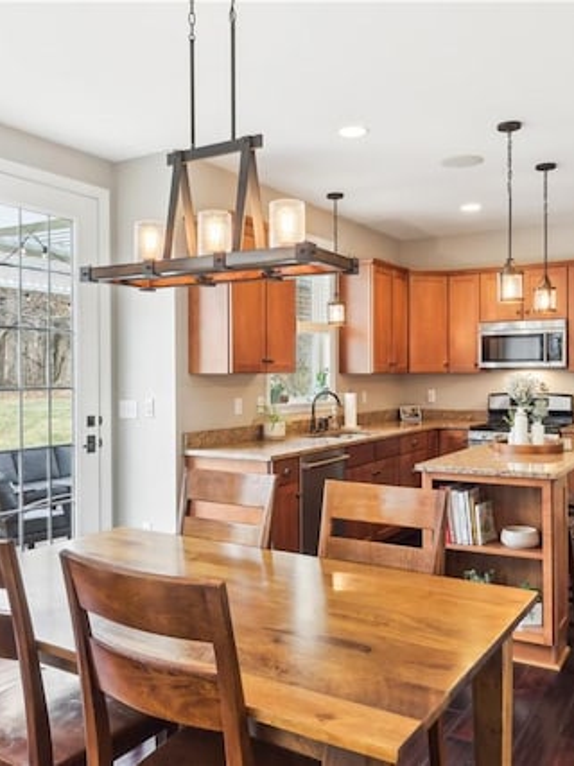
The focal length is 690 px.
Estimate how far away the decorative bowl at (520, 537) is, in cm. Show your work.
Edges: (499, 537), (540, 537)
Real span ≈ 19.4 cm
Span in the image = 540 - 499 = 41 px
Distance = focal length × real span / span in the image = 690 × 19.4 / 41 = 326.5 cm
